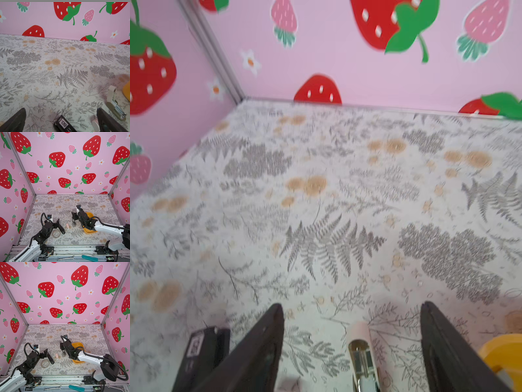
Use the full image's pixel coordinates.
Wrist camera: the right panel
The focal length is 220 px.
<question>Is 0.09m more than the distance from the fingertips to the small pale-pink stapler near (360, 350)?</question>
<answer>nope</answer>
